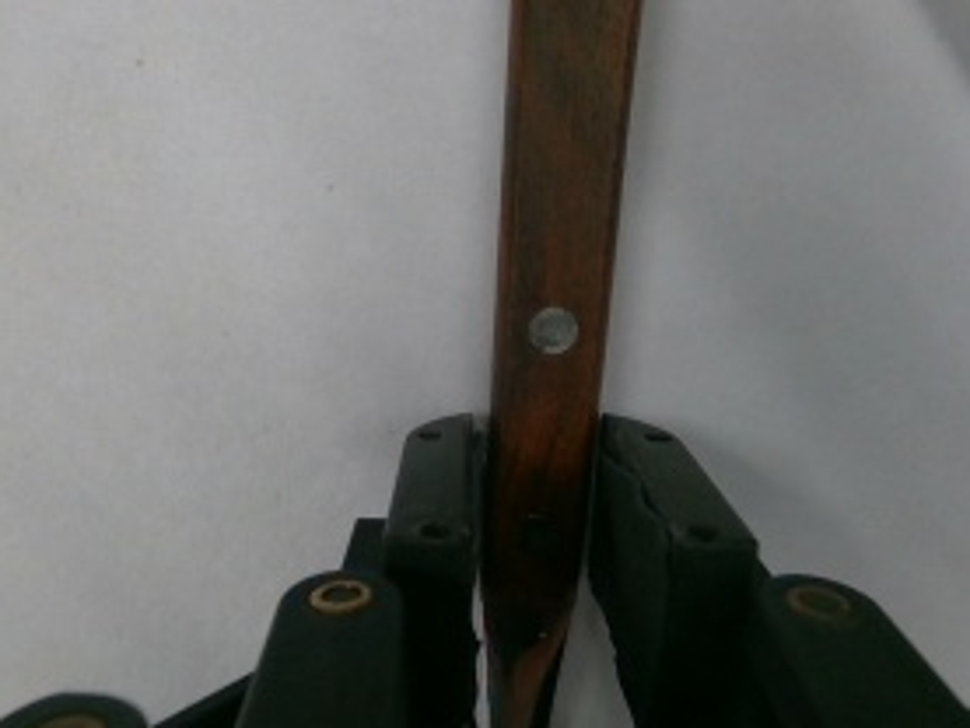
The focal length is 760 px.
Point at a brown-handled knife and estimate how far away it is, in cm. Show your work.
Pixel: (576, 36)
Endpoints: (492, 415), (597, 422)
Size in pixels = √((597 - 492)² + (422 - 415)²) = 105 px
Real size ≈ 1.1 cm
Depth = focal length · real size / size in pixels = 760 · 1.1 / 105 = 8.0 cm
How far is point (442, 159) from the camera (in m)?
0.10
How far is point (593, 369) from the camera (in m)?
0.08
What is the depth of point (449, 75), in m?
0.10
